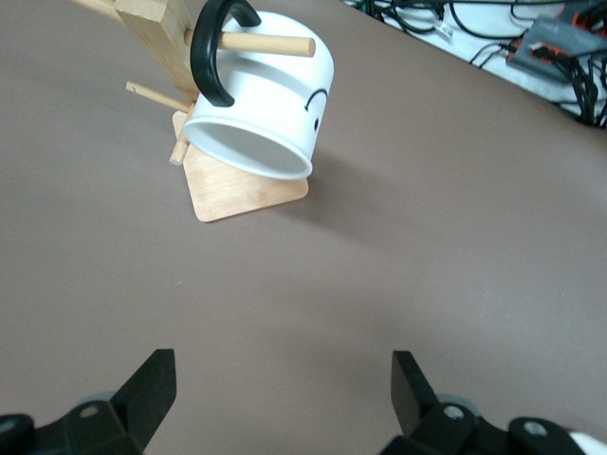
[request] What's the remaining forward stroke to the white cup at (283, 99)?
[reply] 8.0 centimeters.
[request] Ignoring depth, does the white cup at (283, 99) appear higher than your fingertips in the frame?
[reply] Yes.
